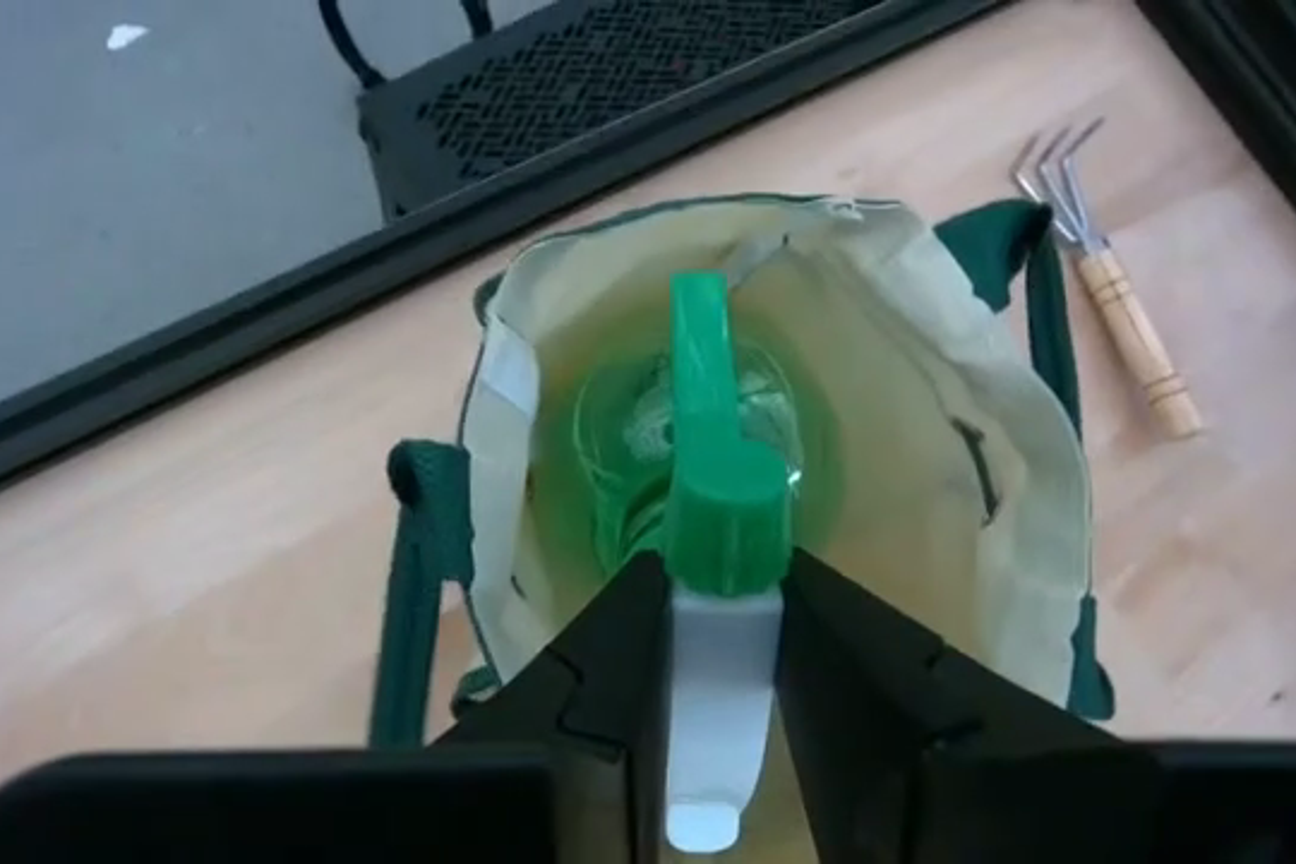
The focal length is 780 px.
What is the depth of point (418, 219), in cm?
28.7
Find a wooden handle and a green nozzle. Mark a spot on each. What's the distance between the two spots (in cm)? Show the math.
Wooden handle: pixel (1107, 286), depth ≈ 35.4 cm
Green nozzle: pixel (730, 490), depth ≈ 8.8 cm
Difference in the image plane ≈ 21.9 cm
Depth difference = 35.4 − 8.8 = 26.6 cm
Total distance = √(difference in the image plane² + depth difference²) = √(21.9² + 26.6²) = 34.5 cm
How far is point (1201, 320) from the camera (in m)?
0.374
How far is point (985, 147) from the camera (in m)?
0.368
